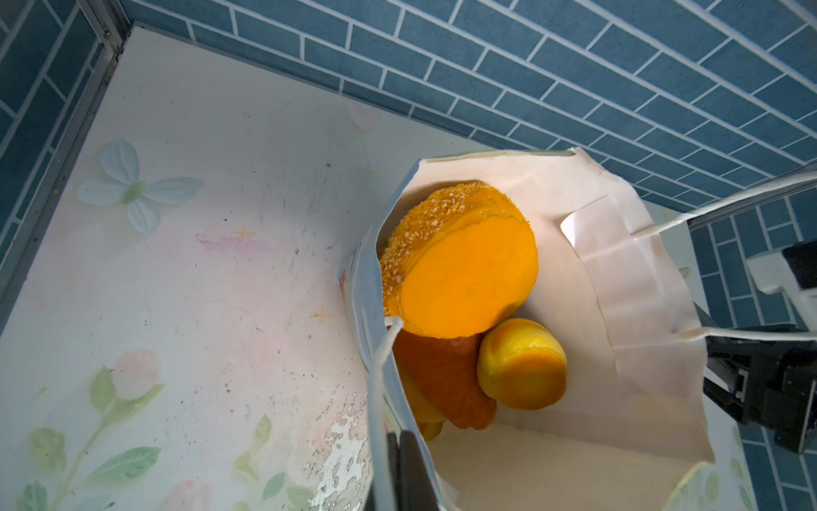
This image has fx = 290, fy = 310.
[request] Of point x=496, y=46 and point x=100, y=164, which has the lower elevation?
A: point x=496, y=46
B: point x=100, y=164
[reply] B
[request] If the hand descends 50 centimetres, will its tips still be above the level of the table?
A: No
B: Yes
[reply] A
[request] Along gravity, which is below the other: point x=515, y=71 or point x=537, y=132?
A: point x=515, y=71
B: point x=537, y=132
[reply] B
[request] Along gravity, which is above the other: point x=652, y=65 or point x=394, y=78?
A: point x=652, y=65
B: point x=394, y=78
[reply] A
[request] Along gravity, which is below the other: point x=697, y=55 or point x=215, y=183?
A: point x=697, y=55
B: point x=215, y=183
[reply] B
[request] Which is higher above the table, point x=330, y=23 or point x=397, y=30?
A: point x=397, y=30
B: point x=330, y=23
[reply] A
